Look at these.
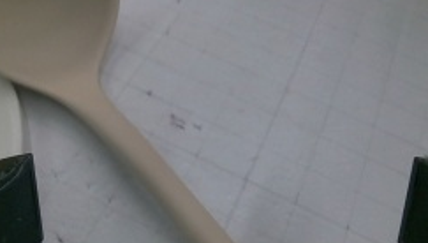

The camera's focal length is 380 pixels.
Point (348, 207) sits 17.3 centimeters from the camera.
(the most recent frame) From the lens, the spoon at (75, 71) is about 17.7 centimeters away.
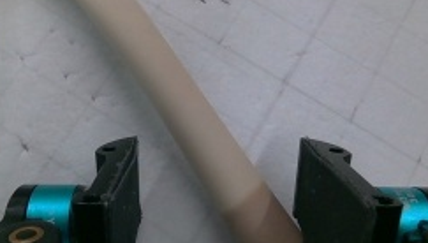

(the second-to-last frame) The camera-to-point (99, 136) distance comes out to 16.8 centimeters.
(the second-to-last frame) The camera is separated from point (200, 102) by 18.9 centimeters.
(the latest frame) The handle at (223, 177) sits 10.1 centimeters from the camera.
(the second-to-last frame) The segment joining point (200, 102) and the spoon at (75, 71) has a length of 6.2 centimeters.
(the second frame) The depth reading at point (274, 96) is 12.3 centimeters.
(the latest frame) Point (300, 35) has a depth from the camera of 13.0 centimeters.
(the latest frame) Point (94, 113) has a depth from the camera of 11.3 centimeters.
